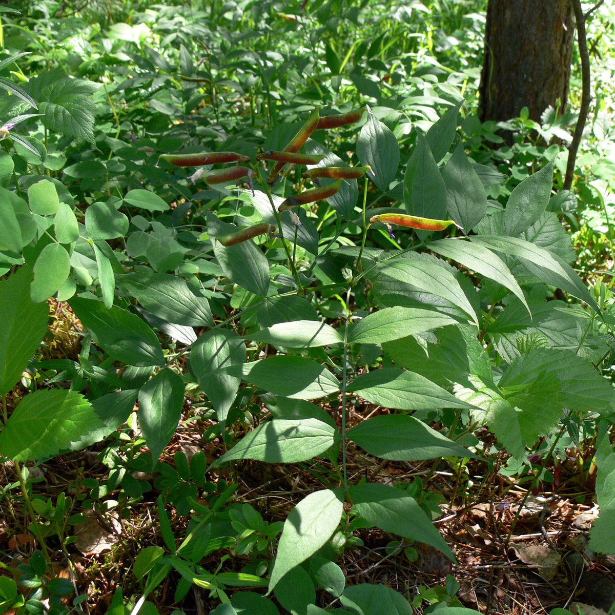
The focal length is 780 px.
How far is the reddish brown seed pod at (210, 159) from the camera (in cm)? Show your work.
Edges: (166, 160), (248, 156)
Real size ≈ 5.1 cm
Size in the image = sqrt((248 - 166)^2 + (160 - 156)^2) = 82 px
Depth = focal length * real size / size in the image = 780 * 5.1 / 82 = 48.5 cm
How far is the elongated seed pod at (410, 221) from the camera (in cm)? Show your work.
Edges: (371, 217), (461, 227)
Real size ≈ 5.7 cm
Size in the image = sqrt((461 - 371)^2 + (227 - 217)^2) = 91 px
Depth = focal length * real size / size in the image = 780 * 5.7 / 91 = 48.9 cm
